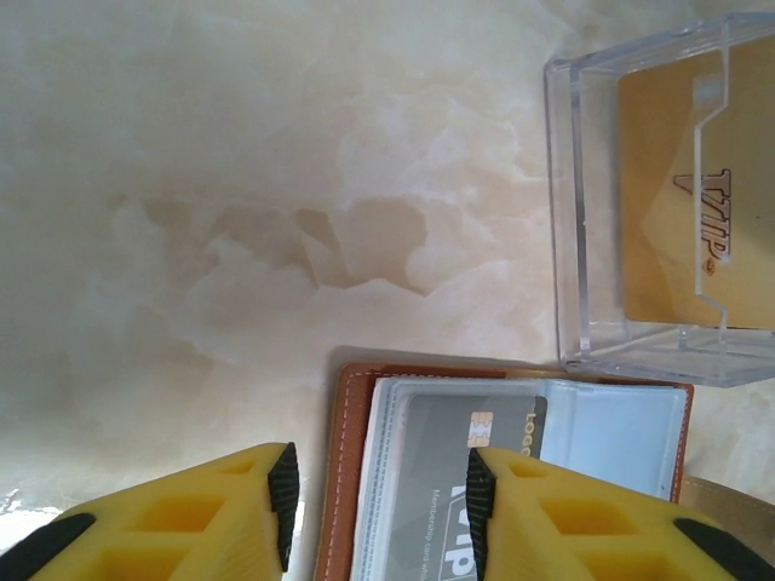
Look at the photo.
In a left-right flipped copy of this picture, which side would the grey card seen at 438,462 be on relative to the gold VIP card seen at 678,206, right or left?
right
The gold VIP card seen at 678,206 sits toward which compass direction, west or east, if this photo was taken with the camera level and looking north?
east
